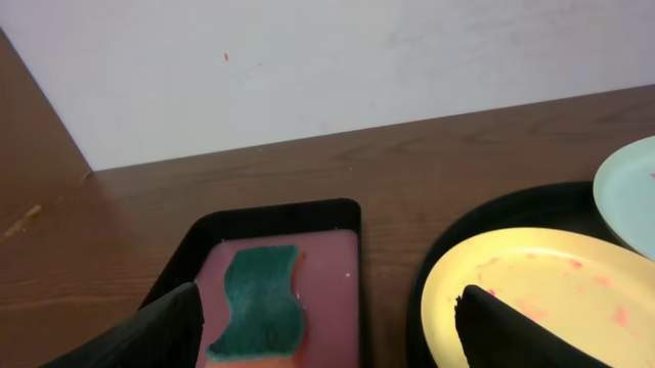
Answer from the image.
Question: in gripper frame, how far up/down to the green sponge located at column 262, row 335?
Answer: 13.6 cm down

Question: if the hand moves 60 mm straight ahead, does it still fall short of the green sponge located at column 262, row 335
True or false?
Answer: true

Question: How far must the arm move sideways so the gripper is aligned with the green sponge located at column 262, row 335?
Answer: 4.9 cm to the left

